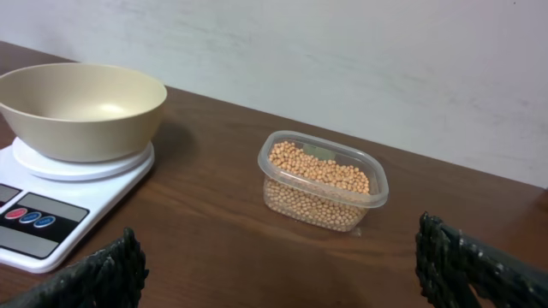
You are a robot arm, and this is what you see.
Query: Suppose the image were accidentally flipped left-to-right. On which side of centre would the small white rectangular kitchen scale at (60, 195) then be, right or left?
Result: right
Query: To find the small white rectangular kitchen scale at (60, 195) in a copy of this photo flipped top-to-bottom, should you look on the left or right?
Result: left
